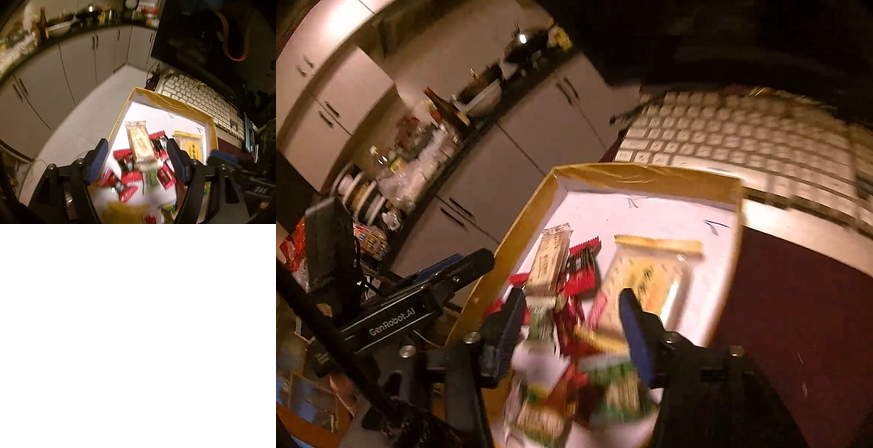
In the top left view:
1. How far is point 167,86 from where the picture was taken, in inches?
11.3 inches.
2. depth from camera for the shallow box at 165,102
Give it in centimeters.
24.6 centimeters.
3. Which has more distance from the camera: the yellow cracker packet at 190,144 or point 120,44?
Point 120,44.
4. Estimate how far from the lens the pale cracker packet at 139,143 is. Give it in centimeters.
18.5 centimeters.
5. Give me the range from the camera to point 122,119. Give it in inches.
8.2 inches.
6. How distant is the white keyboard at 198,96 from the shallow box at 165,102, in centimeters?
13.2 centimeters.
